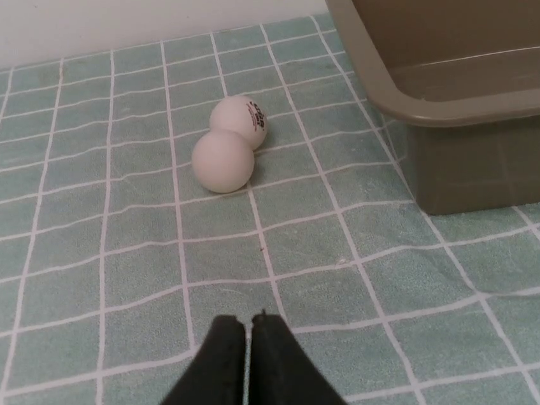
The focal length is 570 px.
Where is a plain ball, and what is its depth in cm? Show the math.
Position in the image: (222, 151)
Edges: (199, 138), (244, 184)
Apparent size = sqrt((244 - 199)**2 + (184 - 138)**2) = 64 px
Actual size ~ 4.0 cm
Depth = focal length * actual size / apparent size = 570 * 4.0 / 64 = 35.6 cm
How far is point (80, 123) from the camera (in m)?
0.464
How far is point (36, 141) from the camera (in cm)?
45.2
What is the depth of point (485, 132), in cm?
27.0
